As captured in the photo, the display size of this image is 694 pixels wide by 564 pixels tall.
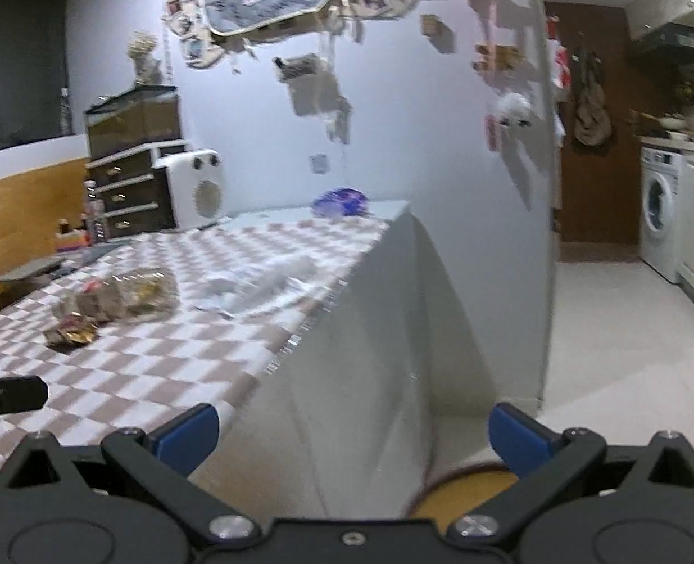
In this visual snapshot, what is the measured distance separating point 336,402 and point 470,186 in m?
0.804

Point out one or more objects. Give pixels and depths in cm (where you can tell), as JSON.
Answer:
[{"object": "clear bag", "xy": [135, 296]}, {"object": "white paper", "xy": [264, 287], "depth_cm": 53.4}, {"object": "wrapper", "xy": [71, 332], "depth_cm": 46.8}, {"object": "tan trash bin", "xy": [467, 478], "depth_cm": 51.8}]

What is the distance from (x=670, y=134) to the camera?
78.76 inches

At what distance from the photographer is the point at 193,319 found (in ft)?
1.685

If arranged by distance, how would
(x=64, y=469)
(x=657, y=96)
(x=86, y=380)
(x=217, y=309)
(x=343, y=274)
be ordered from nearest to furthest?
(x=64, y=469) < (x=86, y=380) < (x=217, y=309) < (x=343, y=274) < (x=657, y=96)

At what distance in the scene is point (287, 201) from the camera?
1.305m

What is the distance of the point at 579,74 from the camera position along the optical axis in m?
2.495

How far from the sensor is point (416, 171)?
45.35 inches

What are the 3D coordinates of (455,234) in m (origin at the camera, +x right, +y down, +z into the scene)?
(0.312, -0.138, 1.179)

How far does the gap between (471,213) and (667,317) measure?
4.843 feet

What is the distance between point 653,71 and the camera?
227.1cm

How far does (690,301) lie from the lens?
1819 mm

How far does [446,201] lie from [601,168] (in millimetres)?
2334

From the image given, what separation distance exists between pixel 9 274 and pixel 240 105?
3.184ft

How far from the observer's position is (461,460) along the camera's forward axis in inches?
46.20

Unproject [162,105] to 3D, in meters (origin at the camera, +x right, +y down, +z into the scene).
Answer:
(-0.610, -0.589, 1.207)

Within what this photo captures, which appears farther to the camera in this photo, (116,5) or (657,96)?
(657,96)

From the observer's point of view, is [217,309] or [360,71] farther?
[360,71]
